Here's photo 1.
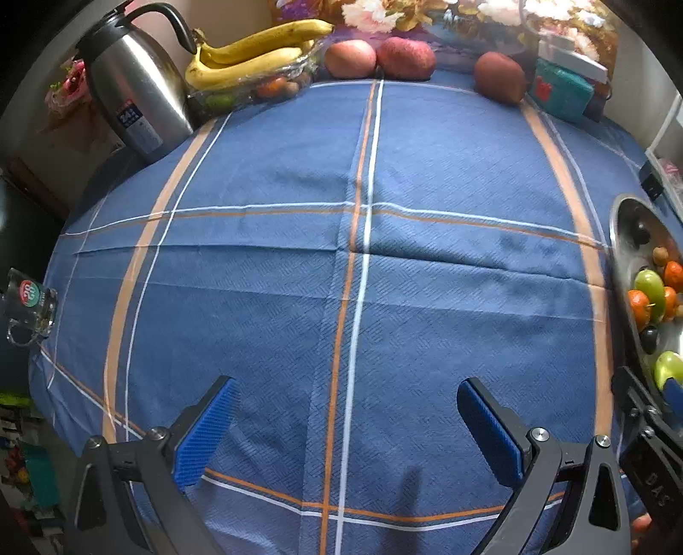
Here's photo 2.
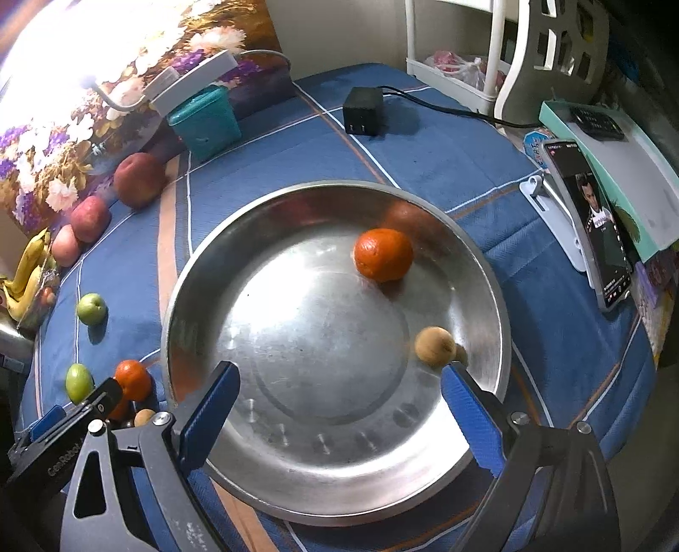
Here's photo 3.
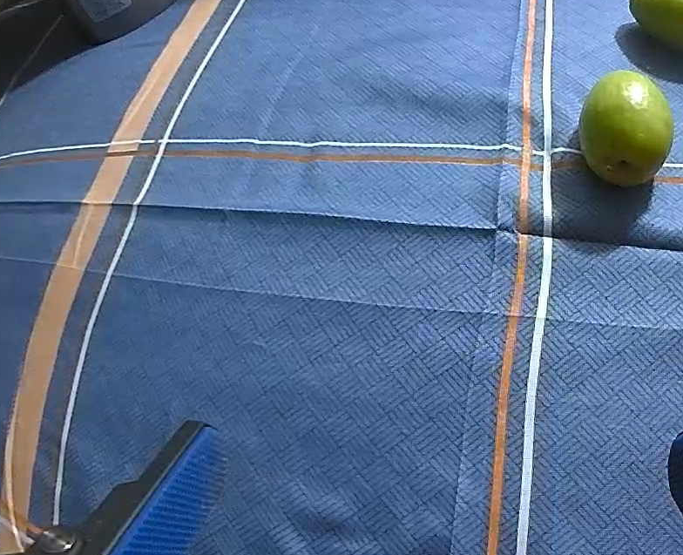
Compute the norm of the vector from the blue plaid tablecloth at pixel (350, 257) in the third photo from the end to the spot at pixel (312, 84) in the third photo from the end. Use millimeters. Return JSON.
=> {"estimate_mm": 284}
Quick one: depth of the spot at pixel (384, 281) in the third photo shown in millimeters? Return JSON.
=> {"estimate_mm": 203}
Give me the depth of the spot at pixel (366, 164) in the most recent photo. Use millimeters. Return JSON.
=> {"estimate_mm": 230}
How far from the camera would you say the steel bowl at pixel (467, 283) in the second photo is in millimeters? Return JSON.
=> {"estimate_mm": 156}
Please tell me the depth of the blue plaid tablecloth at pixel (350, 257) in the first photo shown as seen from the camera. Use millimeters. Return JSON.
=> {"estimate_mm": 173}
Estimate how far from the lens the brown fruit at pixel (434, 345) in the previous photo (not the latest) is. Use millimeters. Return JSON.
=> {"estimate_mm": 143}
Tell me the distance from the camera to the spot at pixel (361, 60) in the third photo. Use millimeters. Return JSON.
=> {"estimate_mm": 260}
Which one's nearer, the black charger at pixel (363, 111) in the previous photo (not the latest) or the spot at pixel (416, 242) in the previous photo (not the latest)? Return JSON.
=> {"estimate": "spot at pixel (416, 242) in the previous photo (not the latest)"}
